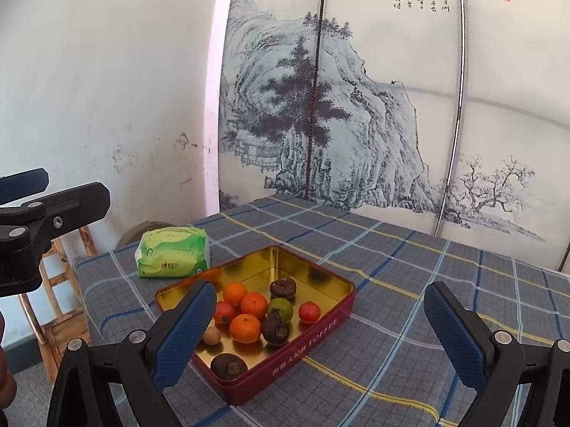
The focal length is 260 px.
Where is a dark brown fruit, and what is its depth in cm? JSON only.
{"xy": [284, 287], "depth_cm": 38.0}
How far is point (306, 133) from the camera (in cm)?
91.0
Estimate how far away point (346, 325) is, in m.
0.342
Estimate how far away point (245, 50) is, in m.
0.914
